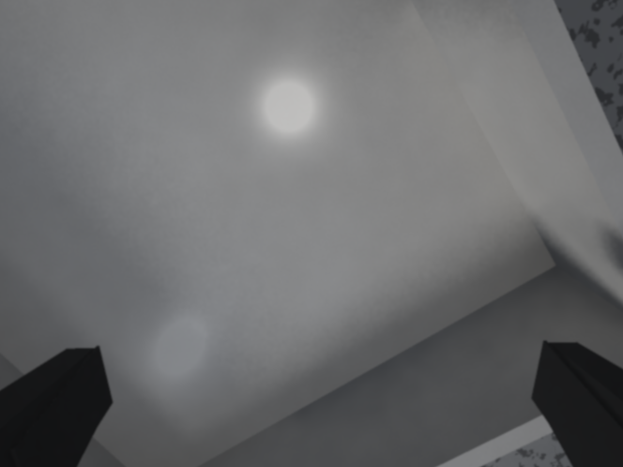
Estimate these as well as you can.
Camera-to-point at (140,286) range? About 6.6 inches
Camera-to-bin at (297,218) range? About 6.2 inches
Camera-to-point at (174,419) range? About 7.5 inches
